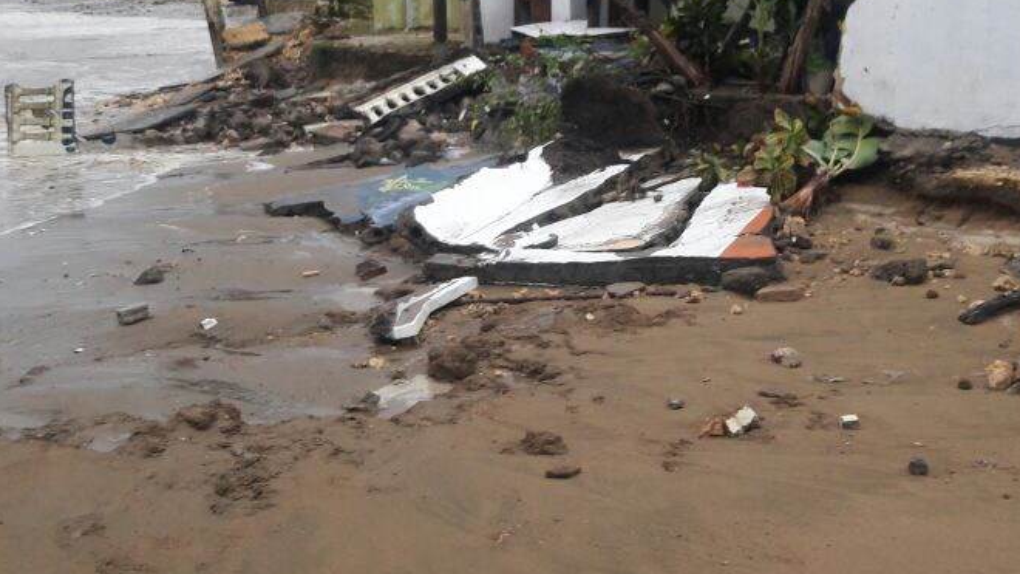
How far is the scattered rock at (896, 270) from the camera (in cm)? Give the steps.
Opposite edges: (870, 275), (929, 271)
Physical size ~ 35.2 cm
Size in pixels = sqrt((929 - 870)**2 + (275 - 271)**2) = 59 px
Focal length ~ 1160 px
Depth = focal length * physical size / size in pixels = 1160 * 35.2 / 59 = 692.1 cm
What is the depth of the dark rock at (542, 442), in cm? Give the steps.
Opposite edges: (516, 446), (567, 446)
Physical size ~ 22.1 cm
Size in pixels = 567 - 516 = 51 px
Depth = focal length * physical size / size in pixels = 1160 * 22.1 / 51 = 502.7 cm
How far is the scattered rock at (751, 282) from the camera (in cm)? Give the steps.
Opposite edges: (719, 286), (784, 277)
Physical size ~ 41.1 cm
Size in pixels = sqrt((784 - 719)**2 + (286 - 277)**2) = 66 px
Depth = focal length * physical size / size in pixels = 1160 * 41.1 / 66 = 722.4 cm
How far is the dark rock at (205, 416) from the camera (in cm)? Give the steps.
Opposite edges: (175, 417), (244, 421)
Physical size ~ 34.3 cm
Size in pixels = sqrt((244 - 175)**2 + (421 - 417)**2) = 69 px
Depth = focal length * physical size / size in pixels = 1160 * 34.3 / 69 = 576.6 cm
